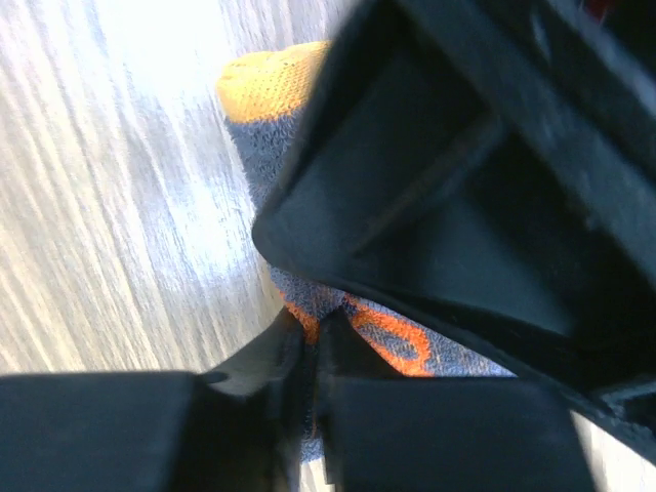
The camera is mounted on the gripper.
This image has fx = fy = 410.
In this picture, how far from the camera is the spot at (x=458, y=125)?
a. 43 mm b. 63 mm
b
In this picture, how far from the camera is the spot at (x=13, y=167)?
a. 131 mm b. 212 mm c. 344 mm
a
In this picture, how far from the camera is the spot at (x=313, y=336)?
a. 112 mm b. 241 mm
a
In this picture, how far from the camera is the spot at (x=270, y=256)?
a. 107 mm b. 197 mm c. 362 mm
a
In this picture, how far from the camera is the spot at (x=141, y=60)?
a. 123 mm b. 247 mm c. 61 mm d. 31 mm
a
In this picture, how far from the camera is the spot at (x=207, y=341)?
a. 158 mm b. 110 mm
a
